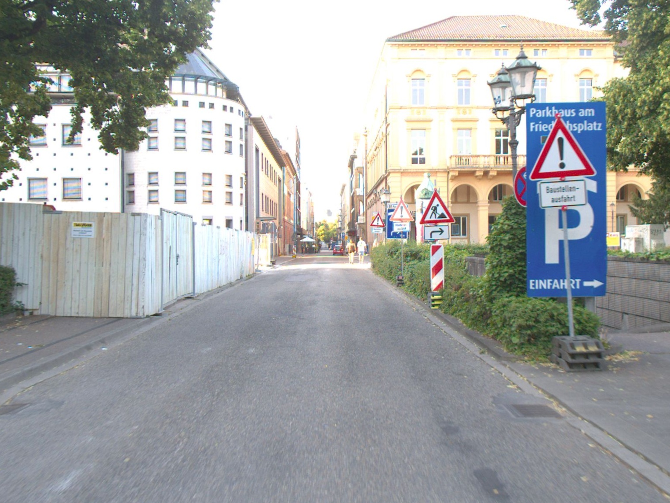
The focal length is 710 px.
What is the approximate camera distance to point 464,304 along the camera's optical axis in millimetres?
13793

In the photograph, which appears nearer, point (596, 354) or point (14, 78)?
point (596, 354)

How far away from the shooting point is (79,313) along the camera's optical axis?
14.2 m

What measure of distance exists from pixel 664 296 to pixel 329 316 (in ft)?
23.9

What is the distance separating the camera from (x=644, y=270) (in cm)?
1626

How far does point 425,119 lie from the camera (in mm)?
59361

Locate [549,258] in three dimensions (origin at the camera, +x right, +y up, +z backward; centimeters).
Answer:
(296, -9, -979)

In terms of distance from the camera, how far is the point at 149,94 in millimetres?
16556

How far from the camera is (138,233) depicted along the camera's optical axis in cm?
1421

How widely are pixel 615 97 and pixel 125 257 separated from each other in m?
16.0

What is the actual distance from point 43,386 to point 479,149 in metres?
54.5

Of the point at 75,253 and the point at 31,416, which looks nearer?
the point at 31,416

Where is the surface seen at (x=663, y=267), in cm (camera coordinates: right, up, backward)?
(712, -33, -1535)

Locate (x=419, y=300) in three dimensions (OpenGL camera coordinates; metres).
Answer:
(2.20, -1.22, -18.53)

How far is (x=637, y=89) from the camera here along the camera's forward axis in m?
22.0

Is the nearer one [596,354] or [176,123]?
[596,354]

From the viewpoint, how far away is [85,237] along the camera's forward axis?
46.6ft

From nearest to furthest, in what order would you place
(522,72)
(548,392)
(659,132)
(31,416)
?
(31,416)
(548,392)
(522,72)
(659,132)

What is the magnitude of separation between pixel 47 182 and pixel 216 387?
155 feet

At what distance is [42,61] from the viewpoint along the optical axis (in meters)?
15.1

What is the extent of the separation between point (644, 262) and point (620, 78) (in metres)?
8.59

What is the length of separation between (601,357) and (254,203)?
171ft

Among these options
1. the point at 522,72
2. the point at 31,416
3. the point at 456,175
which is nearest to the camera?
the point at 31,416
